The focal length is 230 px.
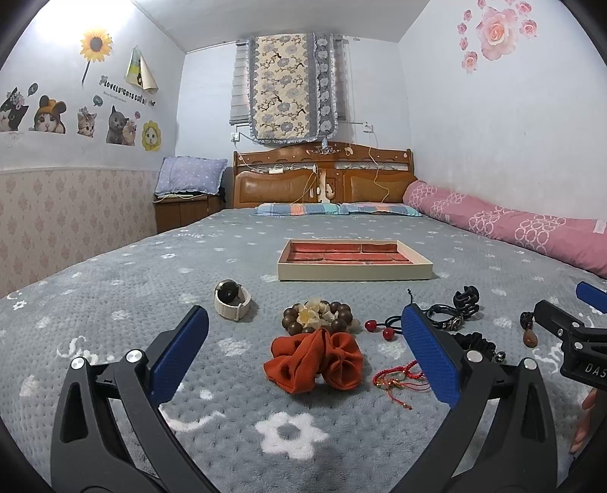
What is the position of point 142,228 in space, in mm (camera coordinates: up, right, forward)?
(119, -1410, 1708)

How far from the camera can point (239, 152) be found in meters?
2.178

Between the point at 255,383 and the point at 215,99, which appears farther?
the point at 215,99

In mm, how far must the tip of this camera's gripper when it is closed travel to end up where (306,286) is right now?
309

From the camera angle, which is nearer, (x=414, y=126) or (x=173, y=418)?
(x=173, y=418)

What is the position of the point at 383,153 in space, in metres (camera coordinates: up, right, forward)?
(0.883, 0.794, 2.128)

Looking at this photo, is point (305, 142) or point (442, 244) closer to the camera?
point (442, 244)

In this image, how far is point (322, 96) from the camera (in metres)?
1.974

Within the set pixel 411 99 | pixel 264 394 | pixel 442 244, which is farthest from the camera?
pixel 411 99

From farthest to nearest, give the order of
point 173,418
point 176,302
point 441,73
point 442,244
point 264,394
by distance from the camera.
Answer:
point 441,73, point 442,244, point 176,302, point 264,394, point 173,418

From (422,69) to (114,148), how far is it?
273.6 centimetres

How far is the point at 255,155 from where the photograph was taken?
7.069ft

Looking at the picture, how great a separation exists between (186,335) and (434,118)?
2.207 metres

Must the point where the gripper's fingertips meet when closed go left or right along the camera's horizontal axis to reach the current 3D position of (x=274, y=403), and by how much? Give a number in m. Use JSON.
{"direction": "left", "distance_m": 0.024}

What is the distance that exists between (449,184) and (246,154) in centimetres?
185.2

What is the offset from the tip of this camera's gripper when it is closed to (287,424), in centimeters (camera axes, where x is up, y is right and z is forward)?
(-10.6, -1.2, 0.9)

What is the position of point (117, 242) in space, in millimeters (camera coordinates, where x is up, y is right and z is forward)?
(-4, -1414, 1374)

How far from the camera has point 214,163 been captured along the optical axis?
201.3 cm

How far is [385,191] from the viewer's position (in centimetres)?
203.0

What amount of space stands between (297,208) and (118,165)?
4.861 ft

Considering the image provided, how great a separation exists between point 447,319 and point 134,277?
59.4 cm

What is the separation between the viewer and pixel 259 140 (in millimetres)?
2104

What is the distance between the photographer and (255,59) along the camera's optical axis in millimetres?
1895

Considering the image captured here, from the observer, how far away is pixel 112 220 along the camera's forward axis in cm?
131.4

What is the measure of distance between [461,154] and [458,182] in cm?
20.7

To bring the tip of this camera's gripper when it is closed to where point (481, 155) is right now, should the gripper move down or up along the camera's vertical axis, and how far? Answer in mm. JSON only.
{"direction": "up", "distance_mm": 586}

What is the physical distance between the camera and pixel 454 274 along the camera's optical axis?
0.458 metres
